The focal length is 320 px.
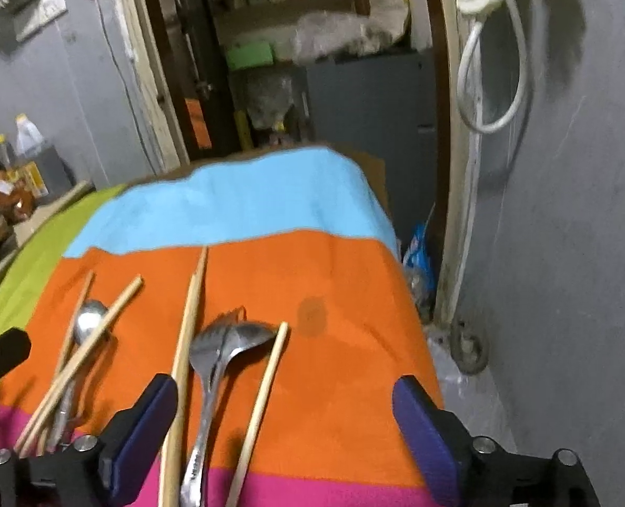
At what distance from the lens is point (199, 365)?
0.562 feet

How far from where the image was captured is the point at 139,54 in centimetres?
54.3

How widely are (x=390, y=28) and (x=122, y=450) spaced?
1.50m

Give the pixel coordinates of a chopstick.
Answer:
[180, 375]

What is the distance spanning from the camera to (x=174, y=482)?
117 millimetres

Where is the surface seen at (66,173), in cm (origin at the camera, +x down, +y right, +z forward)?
(-23.5, -63.6, 65.4)

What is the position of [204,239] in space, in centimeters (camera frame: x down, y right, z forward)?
(-1.4, -10.0, 29.2)

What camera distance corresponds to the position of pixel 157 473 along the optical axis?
4.84 inches

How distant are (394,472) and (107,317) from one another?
0.23 m

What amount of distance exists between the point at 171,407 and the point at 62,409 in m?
0.14

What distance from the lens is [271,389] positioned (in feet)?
0.54

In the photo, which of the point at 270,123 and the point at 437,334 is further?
the point at 270,123

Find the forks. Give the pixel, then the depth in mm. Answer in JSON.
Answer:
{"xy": [212, 355], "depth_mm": 174}

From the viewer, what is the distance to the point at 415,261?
1163 millimetres

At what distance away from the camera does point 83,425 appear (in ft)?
0.48

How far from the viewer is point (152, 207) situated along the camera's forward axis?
0.36 meters

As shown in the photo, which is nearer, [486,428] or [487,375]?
[486,428]

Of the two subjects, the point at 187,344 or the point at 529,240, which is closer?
the point at 187,344

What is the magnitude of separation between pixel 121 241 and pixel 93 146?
522mm
